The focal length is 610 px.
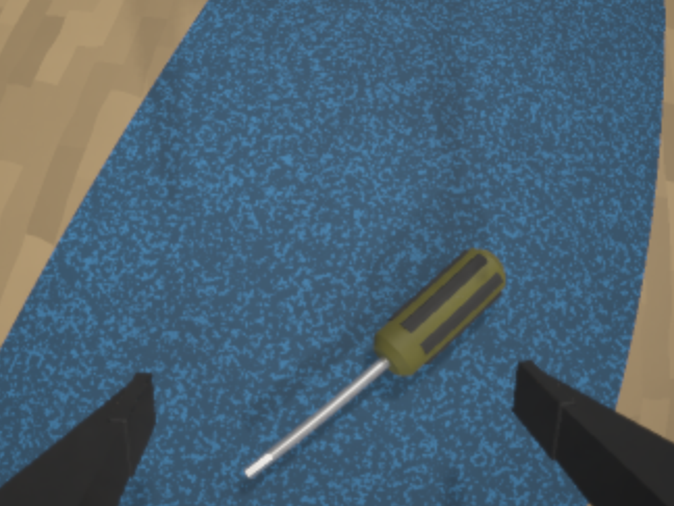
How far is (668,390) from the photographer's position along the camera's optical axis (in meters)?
0.22

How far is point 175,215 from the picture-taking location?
0.751ft

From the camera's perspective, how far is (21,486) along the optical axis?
3.81 inches

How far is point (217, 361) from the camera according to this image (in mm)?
212

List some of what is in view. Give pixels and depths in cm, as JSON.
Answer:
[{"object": "screwdriver", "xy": [415, 334], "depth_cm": 20.0}]

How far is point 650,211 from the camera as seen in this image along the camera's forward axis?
9.57 inches

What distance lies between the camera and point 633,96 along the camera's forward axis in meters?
0.26

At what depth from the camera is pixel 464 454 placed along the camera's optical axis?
20.6 centimetres

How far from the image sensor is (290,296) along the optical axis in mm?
222

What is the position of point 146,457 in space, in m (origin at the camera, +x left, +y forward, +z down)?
(0.064, 0.198, 0.072)
